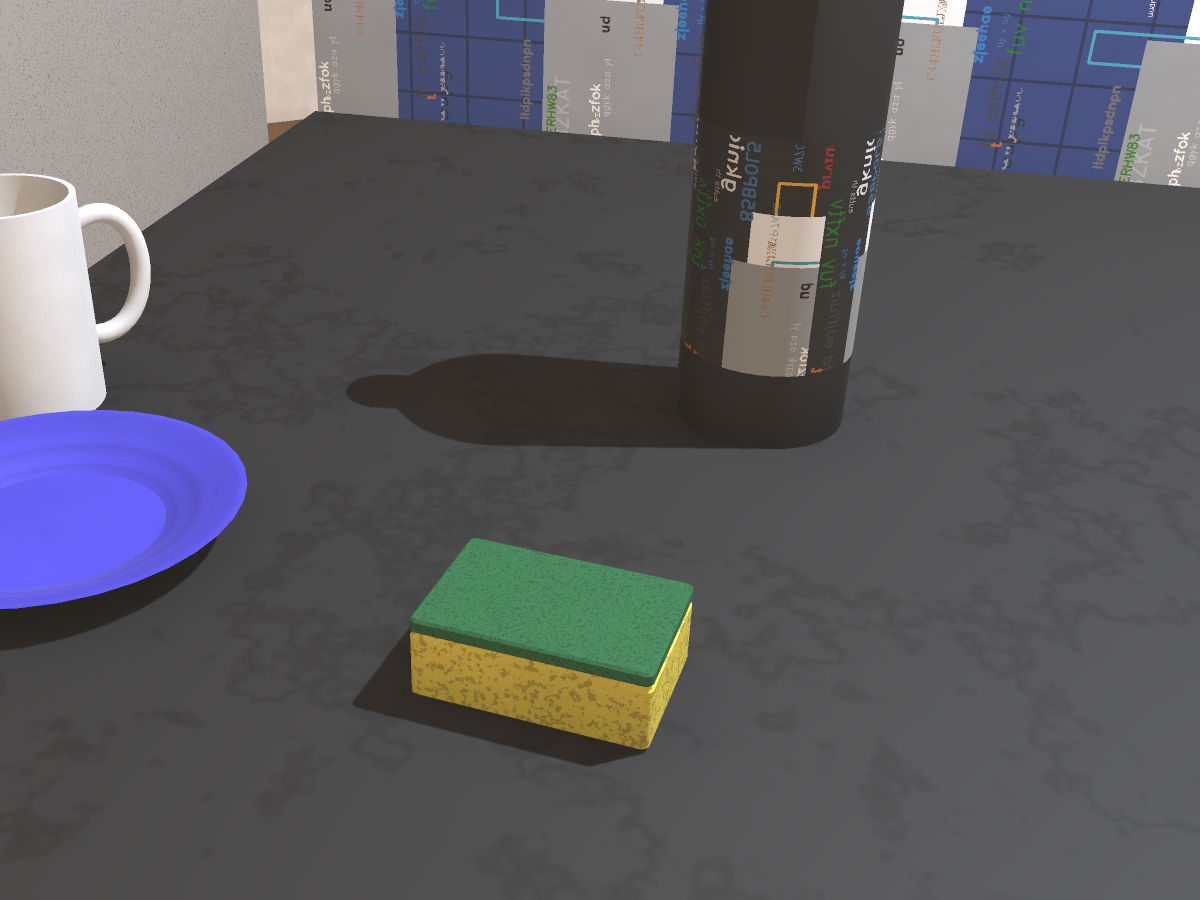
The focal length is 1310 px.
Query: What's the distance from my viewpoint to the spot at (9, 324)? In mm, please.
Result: 609
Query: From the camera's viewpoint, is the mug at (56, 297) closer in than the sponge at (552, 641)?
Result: No
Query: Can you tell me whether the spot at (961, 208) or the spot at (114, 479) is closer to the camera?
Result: spot at (114, 479)
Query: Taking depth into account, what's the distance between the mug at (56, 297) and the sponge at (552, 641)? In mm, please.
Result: 323
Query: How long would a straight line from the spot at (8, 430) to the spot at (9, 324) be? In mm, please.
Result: 50
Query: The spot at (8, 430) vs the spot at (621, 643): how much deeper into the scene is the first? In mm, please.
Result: 150
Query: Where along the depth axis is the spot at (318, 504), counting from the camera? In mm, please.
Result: 588
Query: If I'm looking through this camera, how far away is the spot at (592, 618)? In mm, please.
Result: 463
